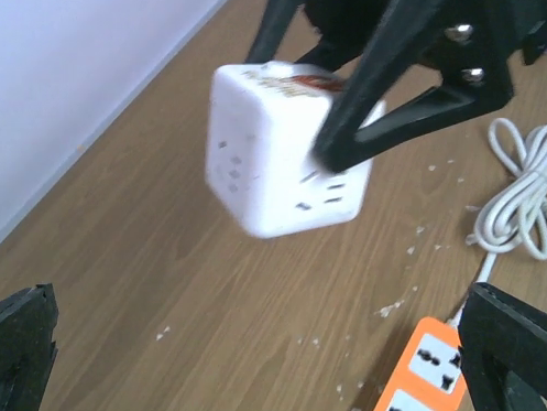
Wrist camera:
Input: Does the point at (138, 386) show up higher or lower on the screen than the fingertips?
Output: lower
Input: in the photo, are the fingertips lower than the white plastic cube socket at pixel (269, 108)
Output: yes
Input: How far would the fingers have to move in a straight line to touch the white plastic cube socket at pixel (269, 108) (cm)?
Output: approx. 7.5 cm
